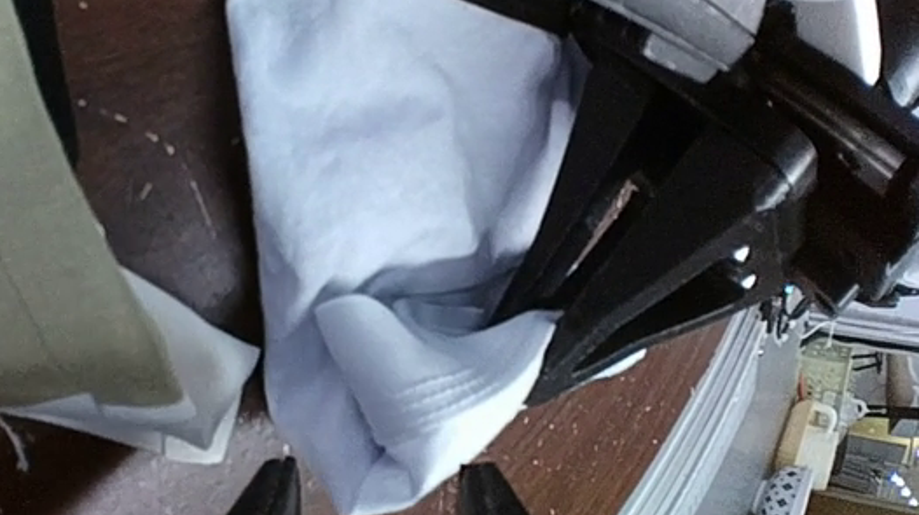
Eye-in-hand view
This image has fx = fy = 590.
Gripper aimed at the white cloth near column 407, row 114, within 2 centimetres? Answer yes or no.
no
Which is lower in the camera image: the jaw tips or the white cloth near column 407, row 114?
the jaw tips
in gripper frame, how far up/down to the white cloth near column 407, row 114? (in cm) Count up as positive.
4.7
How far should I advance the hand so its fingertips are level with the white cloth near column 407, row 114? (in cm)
6.0
